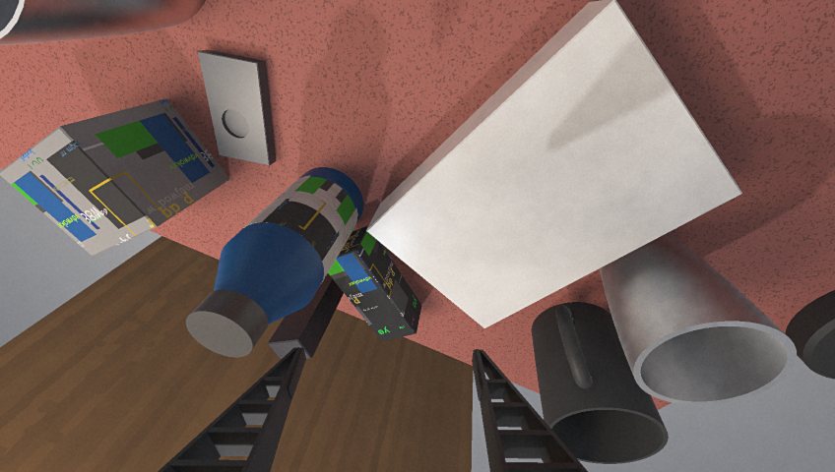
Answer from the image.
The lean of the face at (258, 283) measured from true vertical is 27°.
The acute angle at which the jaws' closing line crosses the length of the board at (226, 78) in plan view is 82°.
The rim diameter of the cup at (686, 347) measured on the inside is 2.4 inches.
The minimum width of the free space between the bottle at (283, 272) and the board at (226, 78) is 0.8 inches.
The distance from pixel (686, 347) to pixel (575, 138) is 6.0 inches.
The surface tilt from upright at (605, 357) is 1°.
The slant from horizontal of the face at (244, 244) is 63°.
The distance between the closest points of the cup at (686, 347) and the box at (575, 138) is 0.4 inches.
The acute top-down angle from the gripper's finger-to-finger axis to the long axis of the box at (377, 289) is 62°.
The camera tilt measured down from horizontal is 55°.
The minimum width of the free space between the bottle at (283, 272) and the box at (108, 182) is 2.1 inches.
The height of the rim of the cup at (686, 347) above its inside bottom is 3.4 inches.
